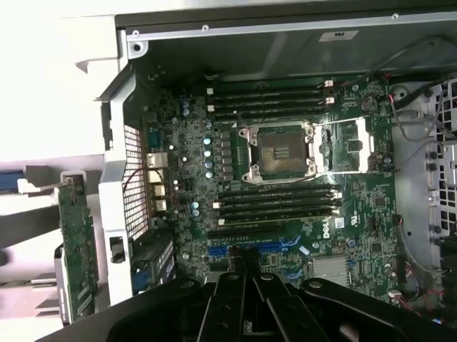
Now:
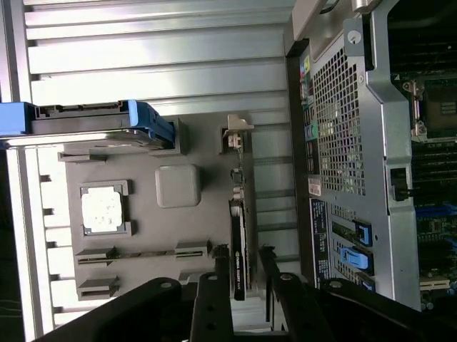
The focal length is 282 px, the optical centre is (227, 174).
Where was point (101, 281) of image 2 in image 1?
out of view
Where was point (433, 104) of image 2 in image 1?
[267, 149]
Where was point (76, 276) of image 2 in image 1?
out of view
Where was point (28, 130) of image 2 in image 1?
out of view
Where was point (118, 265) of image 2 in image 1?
out of view
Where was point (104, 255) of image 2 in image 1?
out of view
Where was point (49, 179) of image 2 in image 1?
out of view
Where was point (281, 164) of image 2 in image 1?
hidden
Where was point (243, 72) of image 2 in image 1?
hidden
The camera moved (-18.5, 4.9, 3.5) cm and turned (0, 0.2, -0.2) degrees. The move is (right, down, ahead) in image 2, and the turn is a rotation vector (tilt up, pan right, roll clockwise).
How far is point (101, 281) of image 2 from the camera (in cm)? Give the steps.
In image 1: out of view, so can't triangulate
Estimated depth ≈ 31.7 cm
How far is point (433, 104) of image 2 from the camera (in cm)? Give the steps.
In image 1: (267, 149)
Lens distortion: small
With the camera's turn undone = (267, 149) rotated by (0, -0.2, 0.2) degrees = (266, 149)
Parallax in x = 266 - 433 = -167 px
Pixels from centre = 266 - 227 = 39 px
Depth = (focal length * move right - pixels from centre * move ahead) / parallax = (282 * (-18.5) - 39 * 3.5) / (-167) = (-5217 - 136.5) / (-167) = -5353.5 / (-167) = 32.1 cm
